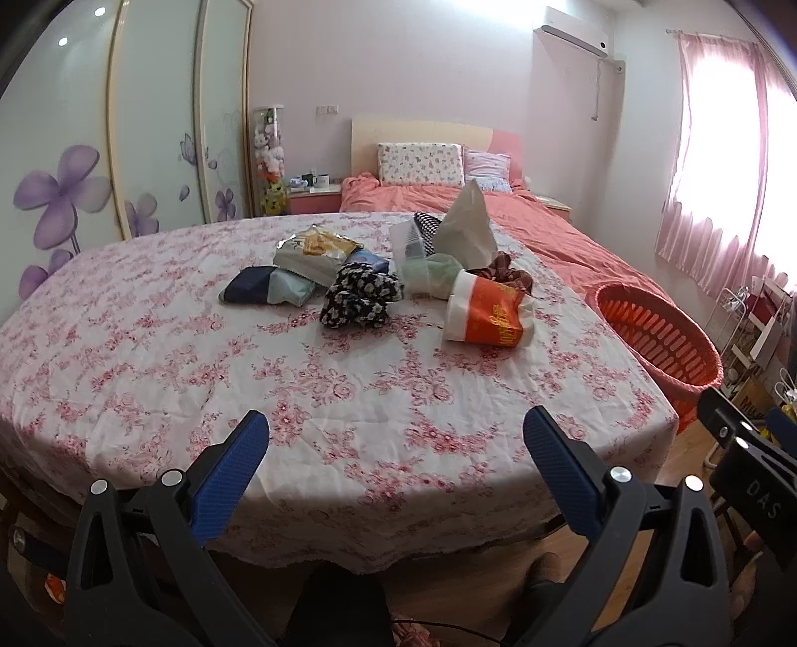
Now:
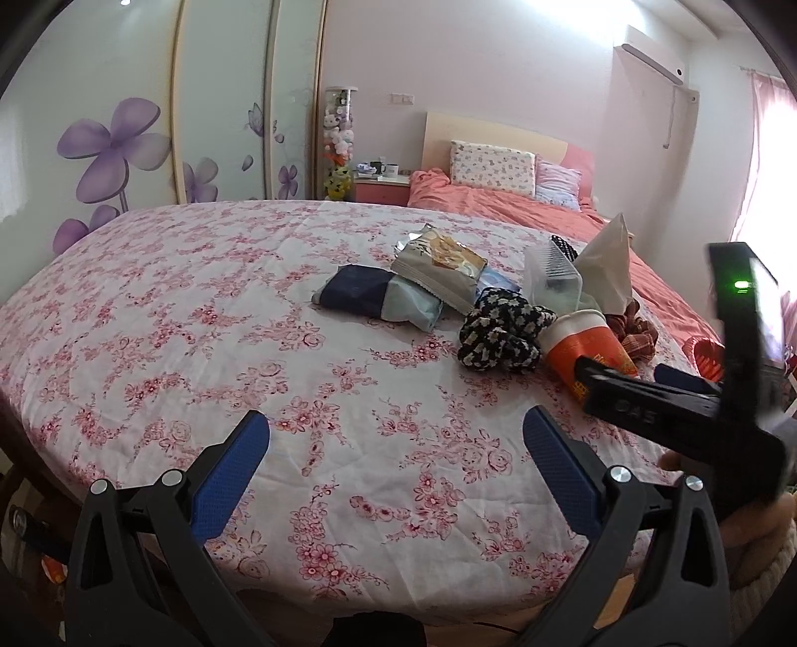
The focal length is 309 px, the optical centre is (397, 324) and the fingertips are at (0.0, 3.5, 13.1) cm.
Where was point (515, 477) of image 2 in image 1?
[356, 401]
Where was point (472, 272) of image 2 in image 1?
[338, 255]
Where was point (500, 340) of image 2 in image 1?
[343, 300]
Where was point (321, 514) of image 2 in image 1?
[208, 432]
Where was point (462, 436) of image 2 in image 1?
[315, 375]
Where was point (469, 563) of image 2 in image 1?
[310, 465]
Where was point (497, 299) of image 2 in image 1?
[348, 271]
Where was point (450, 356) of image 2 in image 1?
[316, 321]
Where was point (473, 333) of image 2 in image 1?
[327, 299]
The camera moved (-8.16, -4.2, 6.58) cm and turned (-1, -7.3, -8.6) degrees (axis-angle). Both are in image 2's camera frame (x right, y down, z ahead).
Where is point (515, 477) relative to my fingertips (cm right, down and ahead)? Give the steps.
Match in image 1: (356, 401)
Lens distortion: too large to triangulate
Depth ≈ 16.0 cm
Right of the camera ≈ 7.1 cm
Down from the camera ≈ 9.2 cm
Offset = (right, down, depth) - fingertips = (7.1, 9.2, 16.0) - (0.0, 3.5, 13.1) = (7.1, 5.7, 2.9) cm
Would closing now pinch that exact spot? no
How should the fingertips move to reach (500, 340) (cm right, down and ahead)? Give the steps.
Match in image 1: (343, 300)
Lens distortion: small
Without the rotation = (343, 300) rotated by (1, 7.3, 8.6) degrees = (387, 290)
Shift in x = 387 - 500 = -113 px
Pixels from centre = 387 - 397 = -10 px
Depth = (focal length * move right - pixels from centre * move ahead) / shift = (309 * (-8.16) - (-10) * 6.58) / (-113) = (-2521.44 - (-65.8)) / (-113) = -2455.64 / (-113) = 21.7 cm
Right of the camera ≈ 7.5 cm
Down from the camera ≈ 1.2 cm
Offset = (right, down, depth) - fingertips = (7.5, 1.2, 21.7) - (0.0, 3.5, 13.1) = (7.5, -2.3, 8.6) cm
Would closing now pinch that exact spot? no
